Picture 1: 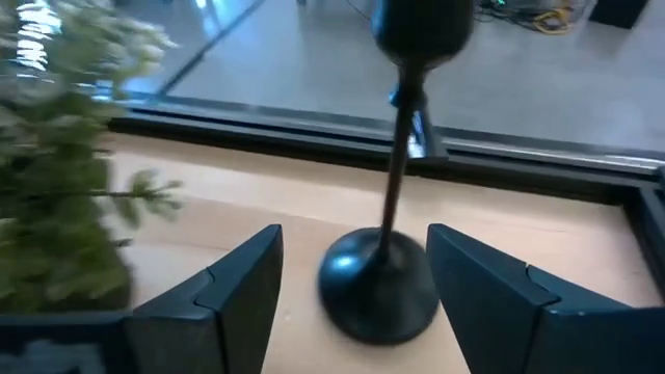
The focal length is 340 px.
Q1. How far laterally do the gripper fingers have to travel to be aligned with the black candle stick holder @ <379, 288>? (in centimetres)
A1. right: 1.5

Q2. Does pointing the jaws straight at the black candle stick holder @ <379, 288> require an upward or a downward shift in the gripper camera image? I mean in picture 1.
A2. down

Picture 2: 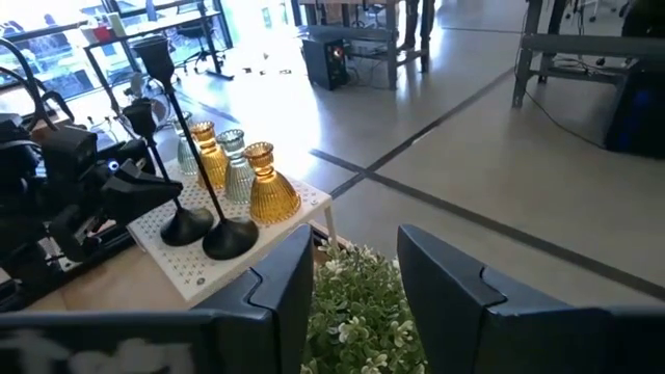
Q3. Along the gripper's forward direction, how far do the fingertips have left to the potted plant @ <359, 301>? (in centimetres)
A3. 10.3

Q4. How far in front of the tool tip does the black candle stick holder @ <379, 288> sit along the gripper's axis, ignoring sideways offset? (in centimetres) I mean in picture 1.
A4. 5.3

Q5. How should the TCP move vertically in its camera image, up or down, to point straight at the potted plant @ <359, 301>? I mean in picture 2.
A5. down

